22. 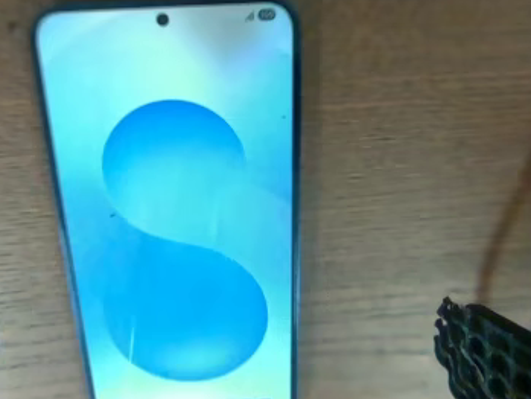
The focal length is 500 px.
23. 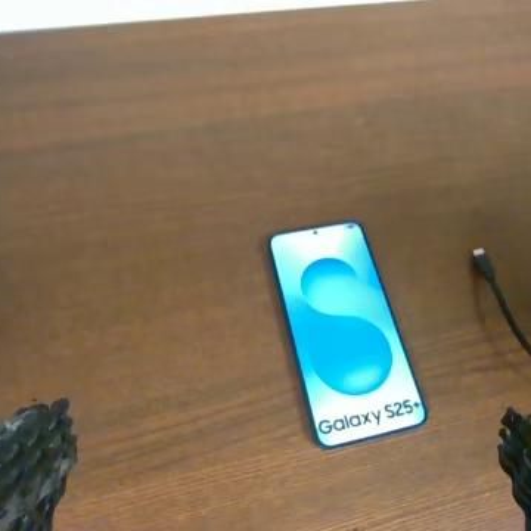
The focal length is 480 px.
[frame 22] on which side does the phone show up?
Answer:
left
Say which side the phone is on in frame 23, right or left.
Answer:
right
